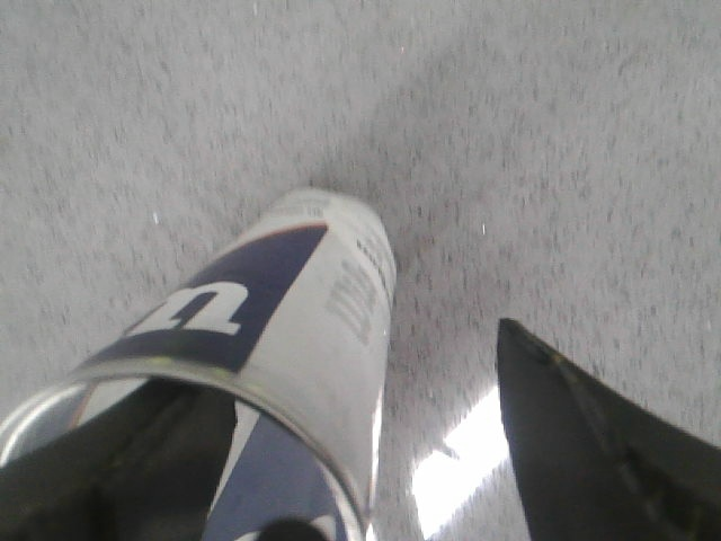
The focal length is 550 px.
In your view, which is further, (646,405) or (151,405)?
(646,405)

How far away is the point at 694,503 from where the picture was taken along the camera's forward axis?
61 mm

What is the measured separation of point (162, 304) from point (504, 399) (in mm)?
79

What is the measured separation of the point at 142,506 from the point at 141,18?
0.335 meters

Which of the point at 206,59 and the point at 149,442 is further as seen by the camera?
the point at 206,59

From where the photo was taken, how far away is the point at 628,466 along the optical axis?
71 millimetres

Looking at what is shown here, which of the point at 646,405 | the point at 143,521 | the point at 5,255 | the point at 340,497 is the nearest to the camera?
the point at 143,521

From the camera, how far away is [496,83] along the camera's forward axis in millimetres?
325

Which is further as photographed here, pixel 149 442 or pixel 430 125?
pixel 430 125

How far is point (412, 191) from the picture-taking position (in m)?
0.316

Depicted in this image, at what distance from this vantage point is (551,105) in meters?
0.321

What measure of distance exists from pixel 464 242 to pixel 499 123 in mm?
74

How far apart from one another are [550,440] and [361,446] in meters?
0.040

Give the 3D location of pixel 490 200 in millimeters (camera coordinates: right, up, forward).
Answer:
(73, 26, 313)

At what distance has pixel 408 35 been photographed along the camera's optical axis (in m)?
0.333

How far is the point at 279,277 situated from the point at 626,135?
254 millimetres

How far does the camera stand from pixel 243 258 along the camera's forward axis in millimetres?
157

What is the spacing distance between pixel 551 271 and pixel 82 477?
0.274 metres

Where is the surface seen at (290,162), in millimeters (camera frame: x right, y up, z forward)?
(-42, 48, 323)

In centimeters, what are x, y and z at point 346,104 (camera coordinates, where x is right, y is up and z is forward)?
(-0.9, 8.4, 32.8)

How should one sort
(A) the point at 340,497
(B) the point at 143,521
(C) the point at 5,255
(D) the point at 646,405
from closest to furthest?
(B) the point at 143,521 < (A) the point at 340,497 < (D) the point at 646,405 < (C) the point at 5,255

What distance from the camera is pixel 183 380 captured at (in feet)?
0.314

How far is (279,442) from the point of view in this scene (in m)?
0.151
